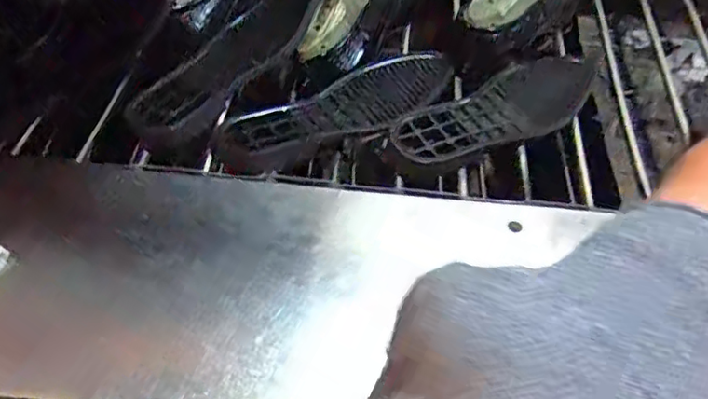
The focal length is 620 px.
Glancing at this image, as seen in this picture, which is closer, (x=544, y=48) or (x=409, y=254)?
(x=409, y=254)

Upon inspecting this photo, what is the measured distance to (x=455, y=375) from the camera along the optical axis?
0.580ft

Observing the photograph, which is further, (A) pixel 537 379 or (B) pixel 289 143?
(B) pixel 289 143

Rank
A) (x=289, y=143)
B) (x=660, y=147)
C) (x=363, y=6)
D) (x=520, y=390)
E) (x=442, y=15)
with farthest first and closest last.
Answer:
1. (x=442, y=15)
2. (x=660, y=147)
3. (x=363, y=6)
4. (x=289, y=143)
5. (x=520, y=390)

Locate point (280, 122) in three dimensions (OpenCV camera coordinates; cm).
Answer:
(-7.9, -8.3, 67.1)

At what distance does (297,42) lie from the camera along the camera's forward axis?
729 mm

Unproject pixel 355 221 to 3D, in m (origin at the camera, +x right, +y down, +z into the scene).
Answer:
(0.001, 0.020, 0.557)

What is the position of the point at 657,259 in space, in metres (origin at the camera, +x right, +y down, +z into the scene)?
(0.106, 0.021, 0.218)

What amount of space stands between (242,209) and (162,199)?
7.6cm

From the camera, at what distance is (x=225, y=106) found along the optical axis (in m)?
0.677

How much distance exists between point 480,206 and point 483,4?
272mm

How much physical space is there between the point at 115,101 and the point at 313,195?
25.1 centimetres

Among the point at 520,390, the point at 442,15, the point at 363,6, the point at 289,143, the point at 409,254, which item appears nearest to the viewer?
the point at 520,390

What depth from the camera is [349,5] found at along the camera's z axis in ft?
2.404

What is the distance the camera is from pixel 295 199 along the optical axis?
582mm

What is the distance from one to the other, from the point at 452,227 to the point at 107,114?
1.254 ft

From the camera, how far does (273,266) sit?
0.530 metres

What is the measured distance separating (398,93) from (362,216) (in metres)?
0.202

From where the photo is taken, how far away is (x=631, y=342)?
19.2cm

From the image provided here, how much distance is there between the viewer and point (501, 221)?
573 mm

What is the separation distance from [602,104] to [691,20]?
8.59 inches

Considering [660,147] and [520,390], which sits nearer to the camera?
[520,390]

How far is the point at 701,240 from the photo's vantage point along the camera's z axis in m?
0.224
